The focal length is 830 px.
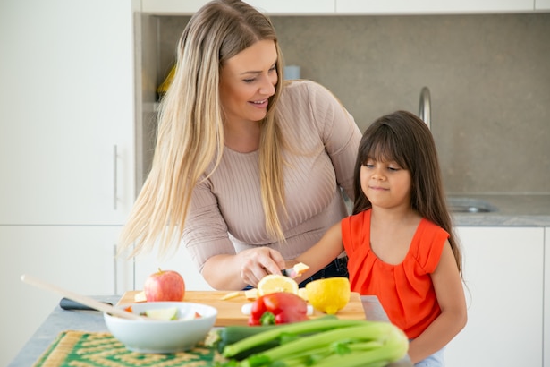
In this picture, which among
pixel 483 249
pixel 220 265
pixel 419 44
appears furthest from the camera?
pixel 419 44

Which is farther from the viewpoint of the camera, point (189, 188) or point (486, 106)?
point (486, 106)

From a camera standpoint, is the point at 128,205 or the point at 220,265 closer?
the point at 220,265

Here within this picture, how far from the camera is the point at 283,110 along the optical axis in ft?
6.78

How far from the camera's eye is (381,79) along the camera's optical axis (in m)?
3.55

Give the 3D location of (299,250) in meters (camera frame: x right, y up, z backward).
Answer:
(0.06, -0.17, -2.10)

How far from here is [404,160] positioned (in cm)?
188

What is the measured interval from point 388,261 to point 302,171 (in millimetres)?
321

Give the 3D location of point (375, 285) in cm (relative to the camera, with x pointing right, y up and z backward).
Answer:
(23, -23, -188)

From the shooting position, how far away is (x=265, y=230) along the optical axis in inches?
80.8

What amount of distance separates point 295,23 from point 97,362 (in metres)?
2.55

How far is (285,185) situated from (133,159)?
1124mm

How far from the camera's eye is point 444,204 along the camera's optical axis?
1.94m

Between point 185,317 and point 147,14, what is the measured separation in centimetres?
211

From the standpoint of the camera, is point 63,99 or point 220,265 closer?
point 220,265

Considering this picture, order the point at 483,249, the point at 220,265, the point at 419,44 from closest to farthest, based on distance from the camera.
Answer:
the point at 220,265
the point at 483,249
the point at 419,44

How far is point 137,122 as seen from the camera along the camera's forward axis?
304 cm

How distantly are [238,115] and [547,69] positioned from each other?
6.31 feet

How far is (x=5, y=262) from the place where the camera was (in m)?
3.08

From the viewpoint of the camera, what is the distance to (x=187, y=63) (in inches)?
75.9

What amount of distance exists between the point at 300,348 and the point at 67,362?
349 mm

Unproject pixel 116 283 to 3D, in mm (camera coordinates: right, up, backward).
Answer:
(-584, -368, -3073)

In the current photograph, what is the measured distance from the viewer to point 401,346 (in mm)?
1109
